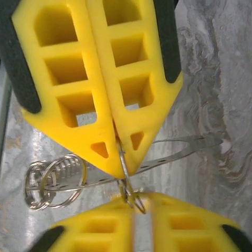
Give me the depth of point (65, 26). Answer in cm.

6.5 cm

Can you tell me whether point (102, 116) or the flat perforated strip at pixel (177, 152) is closer to the camera?

point (102, 116)

Of the two, point (9, 197) and point (147, 147), which one is farther back?

point (9, 197)

depth from camera for point (218, 207)
Answer in cm.

24.8 cm

